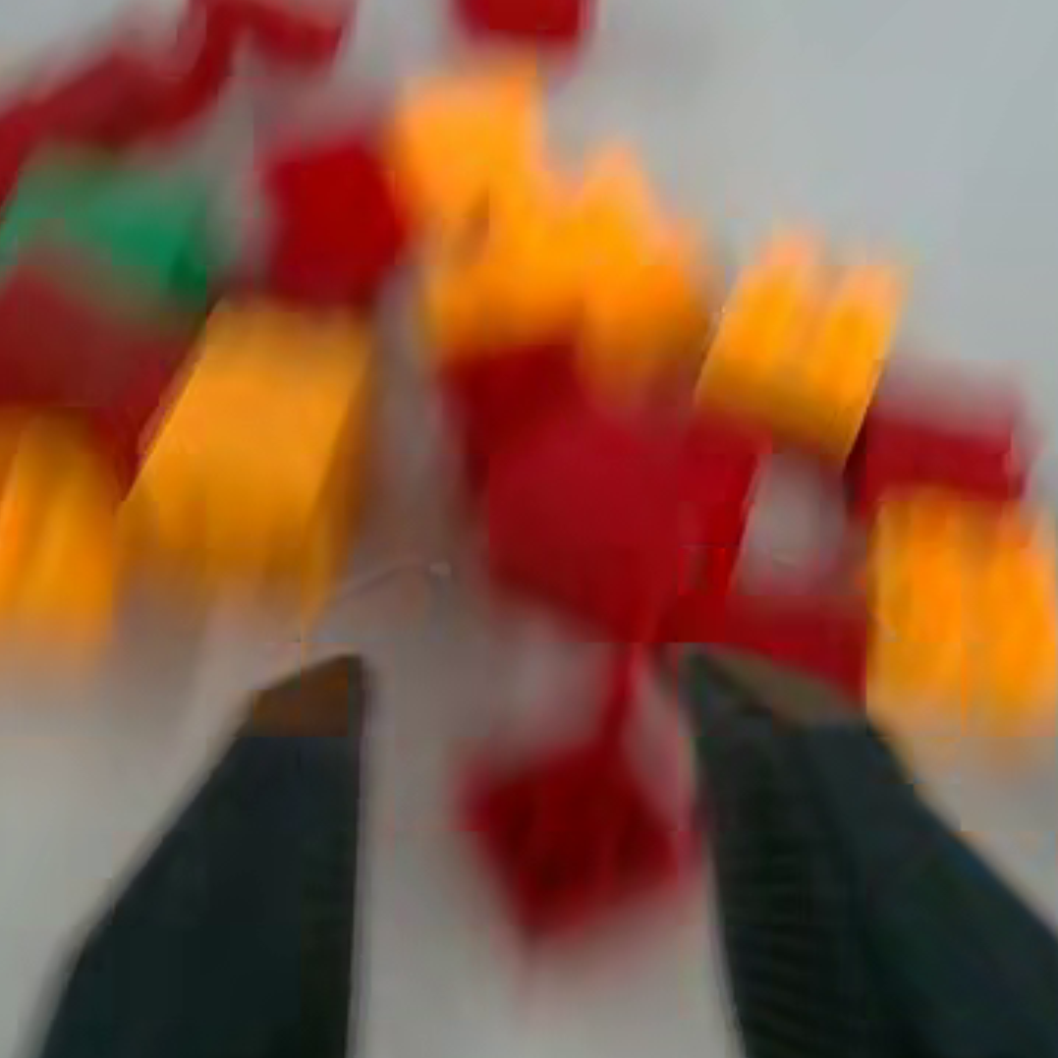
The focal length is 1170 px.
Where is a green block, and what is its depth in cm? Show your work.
Pixel: (125, 219)
Edge pixels: (2, 217), (222, 243)
Apparent span = √((222 − 2)² + (243 − 217)²) = 222 px
Physical span ≈ 3.7 cm
Depth = focal length × physical span / apparent span = 1170 × 3.7 / 222 = 19.5 cm
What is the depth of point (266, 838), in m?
0.070
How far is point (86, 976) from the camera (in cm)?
6.5
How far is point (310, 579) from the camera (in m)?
0.186
